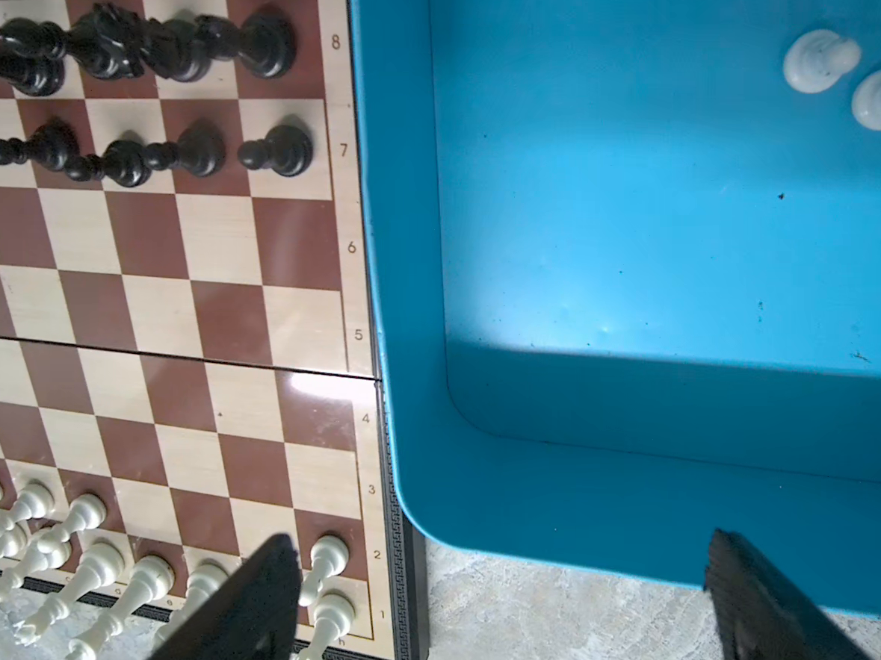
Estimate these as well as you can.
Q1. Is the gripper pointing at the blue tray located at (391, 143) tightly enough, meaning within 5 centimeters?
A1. No.

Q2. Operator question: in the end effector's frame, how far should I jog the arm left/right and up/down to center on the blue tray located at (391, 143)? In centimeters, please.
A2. left by 2.7; up by 5.6

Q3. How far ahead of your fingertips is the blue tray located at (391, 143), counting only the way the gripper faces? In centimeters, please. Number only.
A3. 7.2

